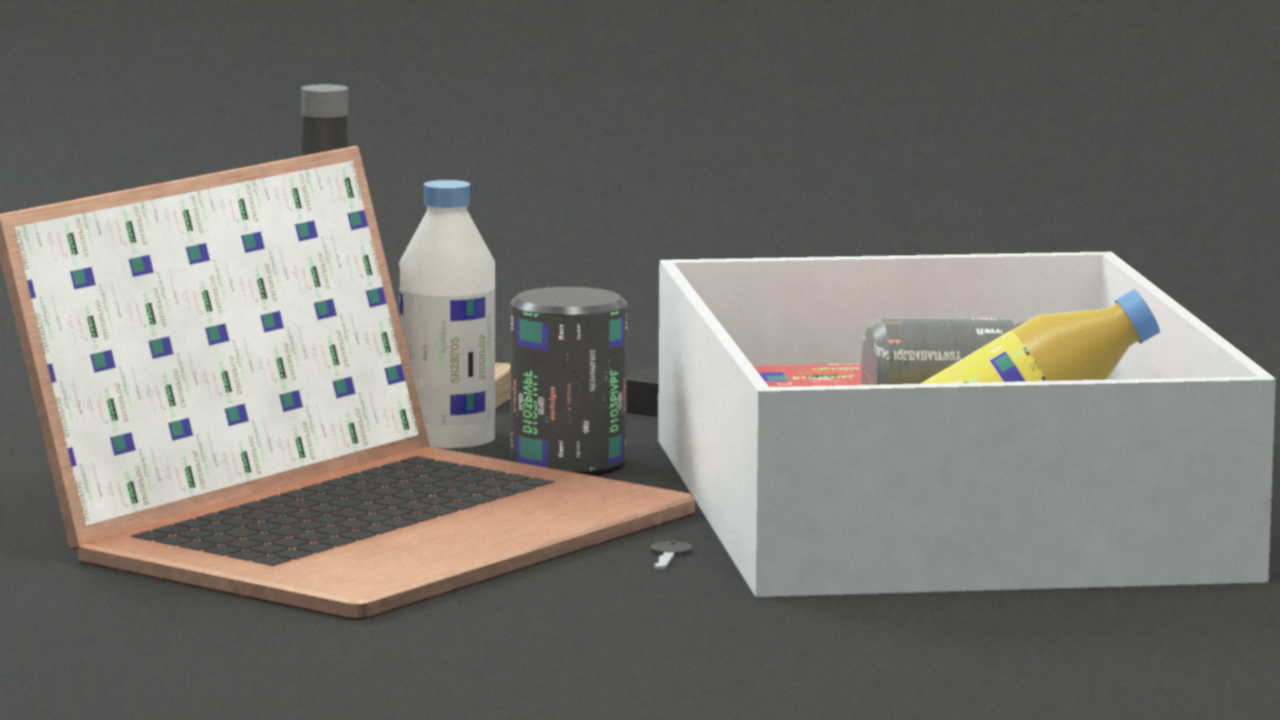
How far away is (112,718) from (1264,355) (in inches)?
46.44

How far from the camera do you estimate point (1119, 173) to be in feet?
13.186

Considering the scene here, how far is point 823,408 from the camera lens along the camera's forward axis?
8.411 feet

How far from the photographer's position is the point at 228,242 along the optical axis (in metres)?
2.782

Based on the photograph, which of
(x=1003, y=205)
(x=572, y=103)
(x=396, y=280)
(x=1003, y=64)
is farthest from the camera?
(x=1003, y=64)

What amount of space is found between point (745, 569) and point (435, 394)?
0.388 m

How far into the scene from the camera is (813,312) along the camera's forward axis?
2.958 metres

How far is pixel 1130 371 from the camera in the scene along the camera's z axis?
2908 mm

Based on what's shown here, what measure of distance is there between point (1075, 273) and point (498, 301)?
597 millimetres

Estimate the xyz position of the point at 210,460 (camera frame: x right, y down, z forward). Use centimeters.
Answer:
(-25.9, 6.1, 273.8)

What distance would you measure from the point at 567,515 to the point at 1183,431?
378 mm

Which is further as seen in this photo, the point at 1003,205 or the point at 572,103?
the point at 572,103

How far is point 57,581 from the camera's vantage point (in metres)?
2.604

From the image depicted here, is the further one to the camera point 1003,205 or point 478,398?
point 1003,205

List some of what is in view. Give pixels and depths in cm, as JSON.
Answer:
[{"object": "can", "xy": [568, 379], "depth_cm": 284.7}, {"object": "key", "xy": [669, 552], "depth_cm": 266.8}]

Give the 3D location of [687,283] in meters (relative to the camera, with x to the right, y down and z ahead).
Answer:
(0.030, -0.048, 2.867)

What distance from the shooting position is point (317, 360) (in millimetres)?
2827

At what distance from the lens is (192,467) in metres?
2.725
